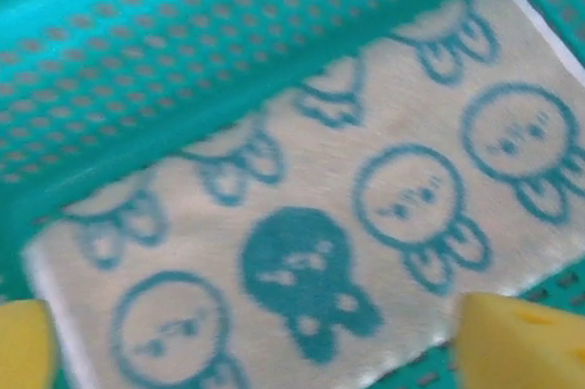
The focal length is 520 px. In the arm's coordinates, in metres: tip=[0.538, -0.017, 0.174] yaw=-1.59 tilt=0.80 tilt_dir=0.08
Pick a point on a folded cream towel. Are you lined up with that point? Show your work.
Folded cream towel: pixel (352, 207)
Where the gripper would land if lowered straight down: (286, 319)
Offset right in the image ≈ 0.031 m
Offset up in the image ≈ 0.047 m
Image right, in the arm's axes = (cos(yaw), sin(yaw)) = (cos(-1.59), sin(-1.59)) = (-0.019, -1.000)
Image up, in the arm's axes = (-sin(yaw), cos(yaw)) = (1.000, -0.019)
Move = offset right · image right + offset up · image up = 0.031 · (-0.019, -1.000) + 0.047 · (1.000, -0.019) = (0.046, -0.032) m
New position = tip + move = (0.538, -0.017) + (0.046, -0.032) = (0.584, -0.049) m
Distance to move = √(0.046² + (-0.032)²) = 0.056 m
Lined up (within 0.02 m)? 0.056 ≥ 0.02, so no
